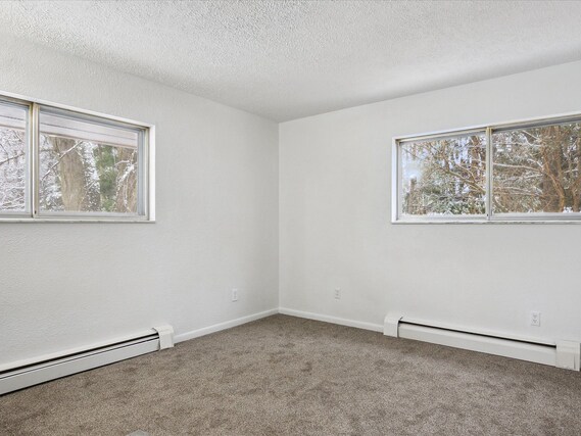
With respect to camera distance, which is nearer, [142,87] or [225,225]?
[142,87]

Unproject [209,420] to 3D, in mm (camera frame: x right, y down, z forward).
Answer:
(-450, 1133, 2115)

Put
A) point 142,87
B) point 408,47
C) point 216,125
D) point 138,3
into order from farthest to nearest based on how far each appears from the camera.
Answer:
point 216,125 → point 142,87 → point 408,47 → point 138,3

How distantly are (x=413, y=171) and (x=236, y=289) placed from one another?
226 cm

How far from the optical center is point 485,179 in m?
3.32

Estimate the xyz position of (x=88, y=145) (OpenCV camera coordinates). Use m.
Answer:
(-1.63, -0.59, 3.08)

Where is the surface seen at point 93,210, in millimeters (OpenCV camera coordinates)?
(-1600, -58, 3100)

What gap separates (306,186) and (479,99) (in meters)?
2.01

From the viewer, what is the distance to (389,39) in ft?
8.32

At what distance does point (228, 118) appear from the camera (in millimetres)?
4063

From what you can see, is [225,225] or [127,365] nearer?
[127,365]

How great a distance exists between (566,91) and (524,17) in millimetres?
983

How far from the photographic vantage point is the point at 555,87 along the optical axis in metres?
2.89

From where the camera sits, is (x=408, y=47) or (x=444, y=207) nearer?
(x=408, y=47)

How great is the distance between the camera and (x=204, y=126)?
3.82 meters

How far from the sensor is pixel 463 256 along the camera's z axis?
334 centimetres

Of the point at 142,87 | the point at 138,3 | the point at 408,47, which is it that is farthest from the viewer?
the point at 142,87

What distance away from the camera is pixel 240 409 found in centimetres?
222

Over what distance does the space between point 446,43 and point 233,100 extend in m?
2.13

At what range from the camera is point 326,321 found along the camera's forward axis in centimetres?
422

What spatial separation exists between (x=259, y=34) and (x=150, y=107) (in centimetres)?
137

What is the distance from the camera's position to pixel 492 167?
3276mm

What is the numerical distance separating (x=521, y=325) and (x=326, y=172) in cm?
241
